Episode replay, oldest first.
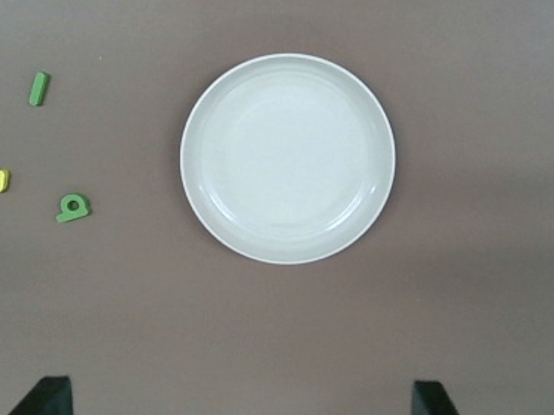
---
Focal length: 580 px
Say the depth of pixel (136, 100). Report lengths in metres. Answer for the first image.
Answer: 0.541 meters
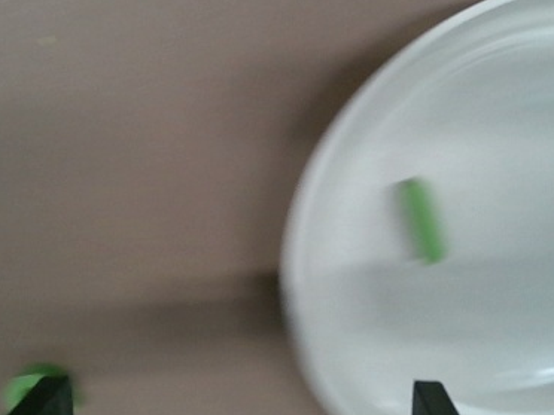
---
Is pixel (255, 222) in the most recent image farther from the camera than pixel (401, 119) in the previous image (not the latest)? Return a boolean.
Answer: False
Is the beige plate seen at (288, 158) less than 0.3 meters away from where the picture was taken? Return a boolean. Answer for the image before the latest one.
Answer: False
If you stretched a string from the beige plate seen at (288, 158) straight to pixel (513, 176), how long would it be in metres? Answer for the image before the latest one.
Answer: 0.222 meters
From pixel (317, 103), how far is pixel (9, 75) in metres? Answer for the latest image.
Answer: 0.110 meters
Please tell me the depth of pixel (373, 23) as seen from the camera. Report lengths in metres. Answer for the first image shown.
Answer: 0.523 meters
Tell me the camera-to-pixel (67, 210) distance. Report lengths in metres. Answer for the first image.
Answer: 0.565 meters
